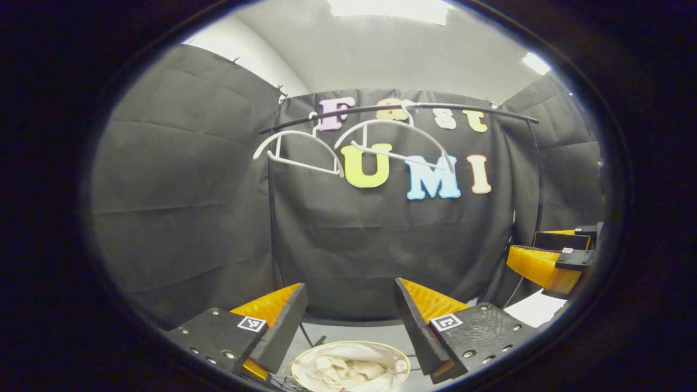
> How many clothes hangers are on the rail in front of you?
There are two hangers on the rail.
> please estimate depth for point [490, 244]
Its depth is about 74.6 cm.
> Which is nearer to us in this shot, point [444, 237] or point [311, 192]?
Should be point [444, 237].
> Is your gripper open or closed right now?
It's open.
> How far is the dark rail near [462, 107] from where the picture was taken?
Somewhere near 34.5 cm.
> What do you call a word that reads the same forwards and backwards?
It's called a palindrome.
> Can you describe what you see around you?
I'm looking through a round, wide-angle view at a space enclosed by dark curtains, with colourful letters on the back one and pale hangers on a dark rail. My gripper's black and yellow-orange fingers are at the bottom, with a round, light-coloured container holding pale fabric-like material between them. Another black and yellow-orange device is visible on the right.
